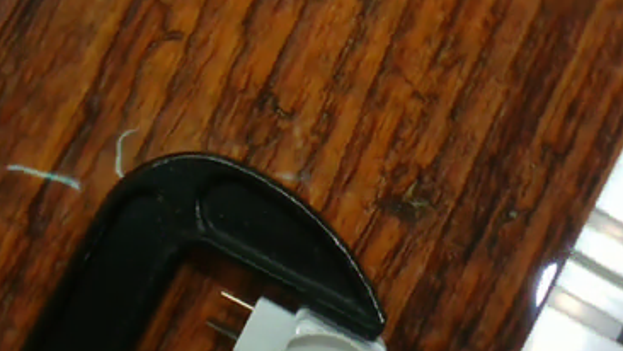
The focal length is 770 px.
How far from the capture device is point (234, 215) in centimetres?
34.4

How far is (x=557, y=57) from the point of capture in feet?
1.14

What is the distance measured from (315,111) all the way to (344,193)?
4.0 cm

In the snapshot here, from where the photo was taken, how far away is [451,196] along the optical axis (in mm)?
351

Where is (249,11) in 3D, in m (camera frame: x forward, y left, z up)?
(0.357, 0.029, 0.076)

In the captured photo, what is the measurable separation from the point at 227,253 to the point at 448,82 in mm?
127

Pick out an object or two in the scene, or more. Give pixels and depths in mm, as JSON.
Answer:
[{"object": "black C-clamp", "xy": [225, 232], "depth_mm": 344}, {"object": "white socket block", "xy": [274, 331], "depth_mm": 342}]

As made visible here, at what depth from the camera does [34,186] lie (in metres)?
0.36

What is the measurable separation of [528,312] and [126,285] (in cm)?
18.3

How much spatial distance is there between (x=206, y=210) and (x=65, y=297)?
0.253 feet

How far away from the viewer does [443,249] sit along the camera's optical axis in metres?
0.35

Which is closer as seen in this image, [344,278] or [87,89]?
[344,278]

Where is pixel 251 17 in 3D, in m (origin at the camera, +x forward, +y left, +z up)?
(0.356, 0.028, 0.073)

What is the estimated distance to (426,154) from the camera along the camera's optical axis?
35.2cm

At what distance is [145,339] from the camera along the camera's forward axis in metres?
0.36

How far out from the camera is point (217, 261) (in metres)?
0.36

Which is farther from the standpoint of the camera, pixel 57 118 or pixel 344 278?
pixel 57 118
